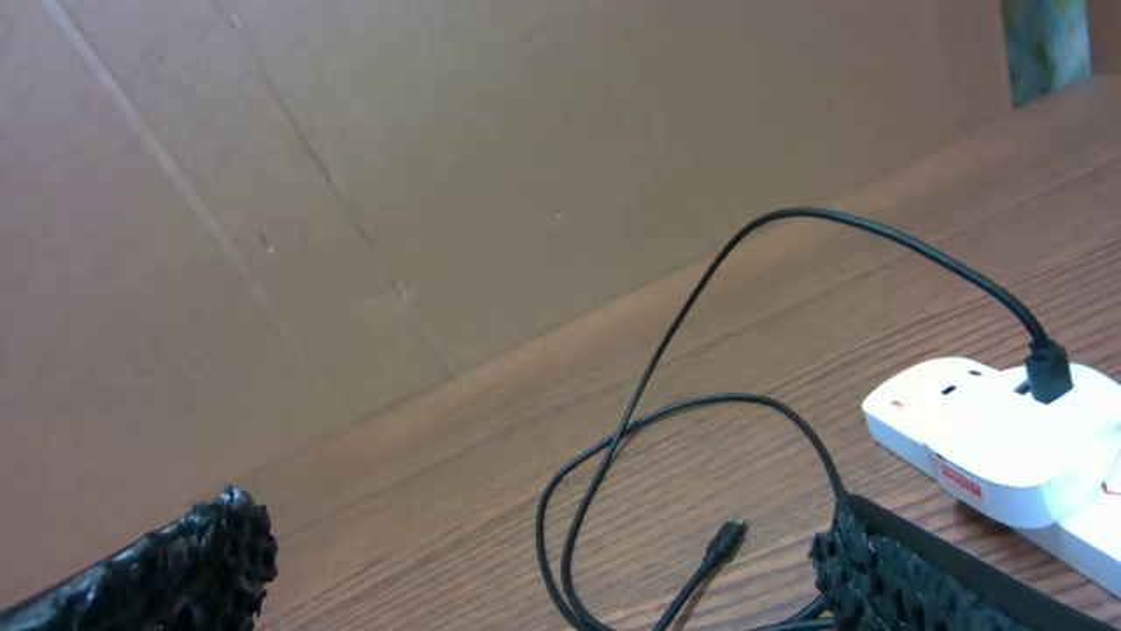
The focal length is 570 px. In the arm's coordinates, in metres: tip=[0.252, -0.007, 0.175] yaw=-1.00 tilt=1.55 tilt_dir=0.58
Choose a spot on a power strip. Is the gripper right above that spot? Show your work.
Power strip: at (1022, 454)
Spot straight below the gripper: below the image
Gap right in the image: about 0.131 m
Gap up in the image: about 0.105 m
Image right, in the arm's axes = (cos(yaw), sin(yaw)) = (cos(-1.00), sin(-1.00)) = (0.540, -0.841)
Image up, in the arm's axes = (-sin(yaw), cos(yaw)) = (0.841, 0.540)
Move = gap right * image right + gap up * image up = 0.131 * (0.540, -0.841) + 0.105 * (0.841, 0.540) = (0.159, -0.053) m
Goal = tip + move = (0.252, -0.007) + (0.159, -0.053) = (0.411, -0.060) m
Distance to move = sqrt(0.159^2 + (-0.053)^2) = 0.168 m
Lined up (within 0.02 m)? 0.168 >= 0.02, so no
